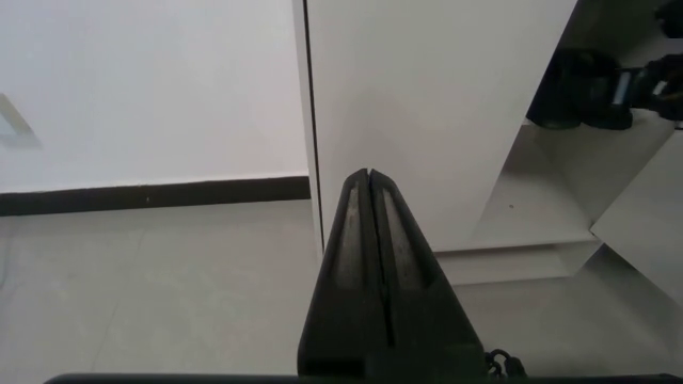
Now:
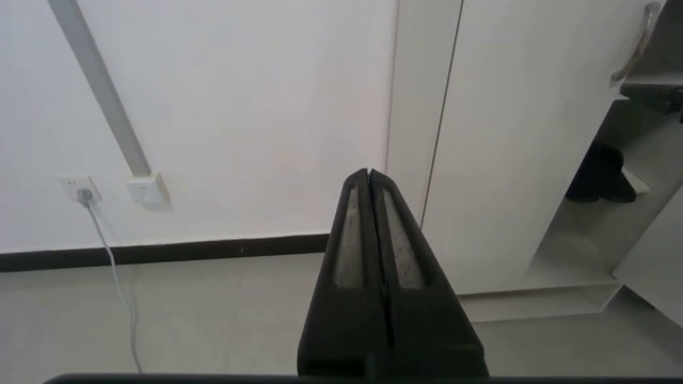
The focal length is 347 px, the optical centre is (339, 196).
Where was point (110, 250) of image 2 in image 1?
out of view
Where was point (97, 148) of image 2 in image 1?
out of view
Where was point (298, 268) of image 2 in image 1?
[214, 221]
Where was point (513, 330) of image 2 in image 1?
[466, 296]
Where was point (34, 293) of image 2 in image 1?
out of view
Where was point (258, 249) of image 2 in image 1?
[162, 198]
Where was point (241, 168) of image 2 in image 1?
[112, 89]
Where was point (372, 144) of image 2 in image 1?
[280, 56]
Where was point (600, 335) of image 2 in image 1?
[571, 303]
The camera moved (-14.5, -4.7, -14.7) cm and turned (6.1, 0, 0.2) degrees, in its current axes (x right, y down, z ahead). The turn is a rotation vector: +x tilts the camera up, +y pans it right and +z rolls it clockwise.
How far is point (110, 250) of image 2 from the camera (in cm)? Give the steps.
Match in image 1: out of view, so can't triangulate
Depth ≈ 74.4 cm
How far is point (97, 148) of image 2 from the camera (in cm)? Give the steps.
Match in image 1: out of view, so can't triangulate
Depth ≈ 60.7 cm
